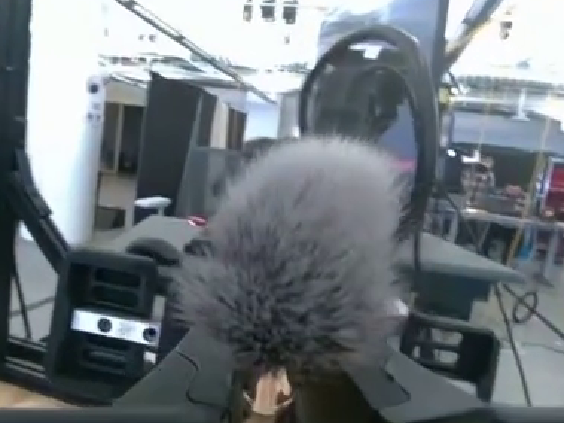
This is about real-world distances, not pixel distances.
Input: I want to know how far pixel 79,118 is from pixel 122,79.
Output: 0.66m
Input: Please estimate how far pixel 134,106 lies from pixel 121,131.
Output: 0.27m
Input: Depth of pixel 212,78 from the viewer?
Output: 4.54m
